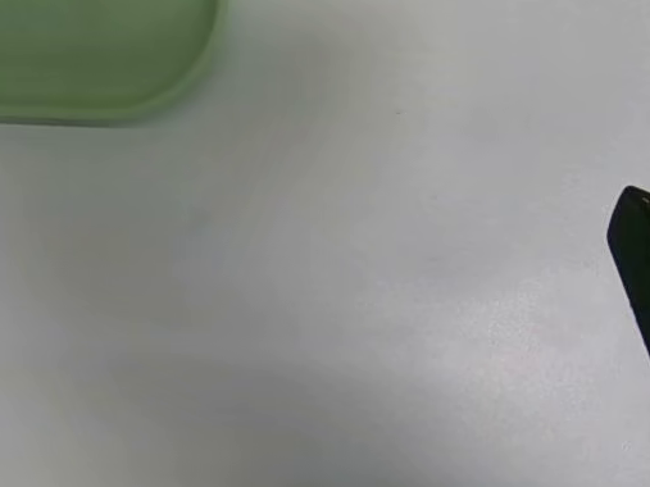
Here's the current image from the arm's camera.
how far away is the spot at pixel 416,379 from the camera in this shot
267 millimetres
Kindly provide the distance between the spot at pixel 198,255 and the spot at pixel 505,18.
117 millimetres
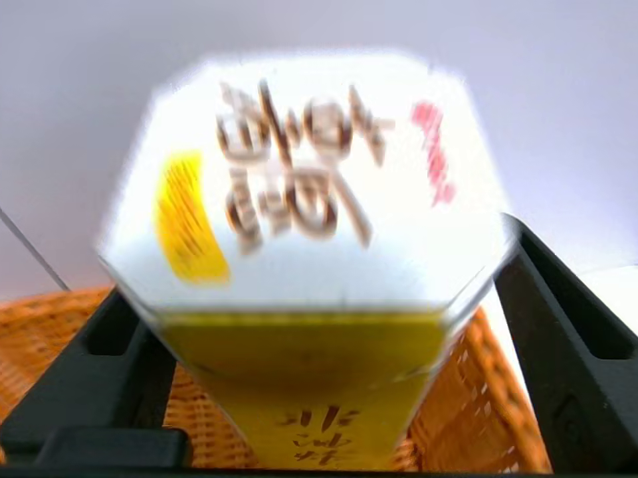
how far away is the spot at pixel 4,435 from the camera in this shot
66 millimetres
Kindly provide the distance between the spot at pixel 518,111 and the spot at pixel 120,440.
217 millimetres
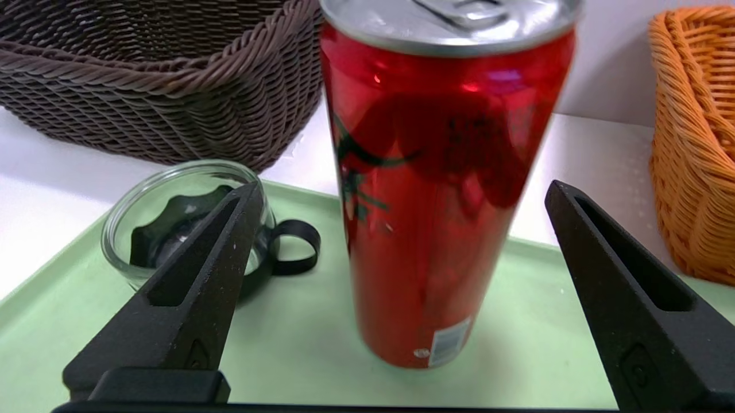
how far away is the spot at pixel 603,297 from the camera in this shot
92 millimetres
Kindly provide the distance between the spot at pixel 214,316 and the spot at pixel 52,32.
415 millimetres
